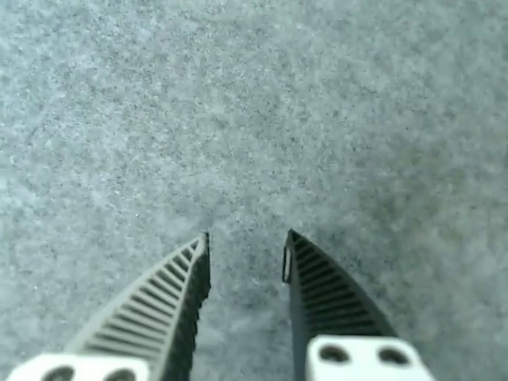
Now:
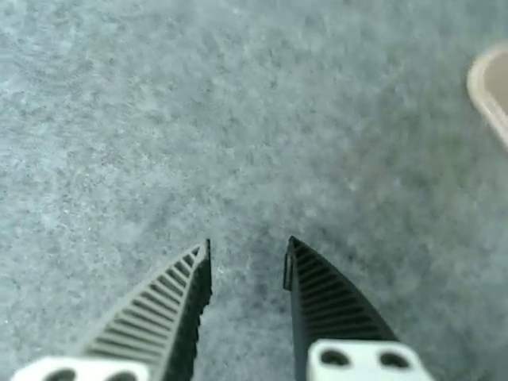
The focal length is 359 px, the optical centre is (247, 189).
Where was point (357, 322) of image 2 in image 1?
on the gripper
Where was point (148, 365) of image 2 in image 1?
on the gripper
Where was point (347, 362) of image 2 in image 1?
on the gripper
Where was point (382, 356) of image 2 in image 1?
on the gripper
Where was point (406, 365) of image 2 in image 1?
on the gripper
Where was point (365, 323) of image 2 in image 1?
on the gripper
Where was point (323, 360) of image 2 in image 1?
on the gripper
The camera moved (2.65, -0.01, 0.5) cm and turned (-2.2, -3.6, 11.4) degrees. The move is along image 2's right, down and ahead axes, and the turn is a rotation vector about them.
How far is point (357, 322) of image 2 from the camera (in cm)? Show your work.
Match in image 1: it moves with the camera, so can't triangulate
Estimated depth: about 8.8 cm
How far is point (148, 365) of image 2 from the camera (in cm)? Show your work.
Match in image 1: it moves with the camera, so can't triangulate
Estimated depth: about 7.5 cm
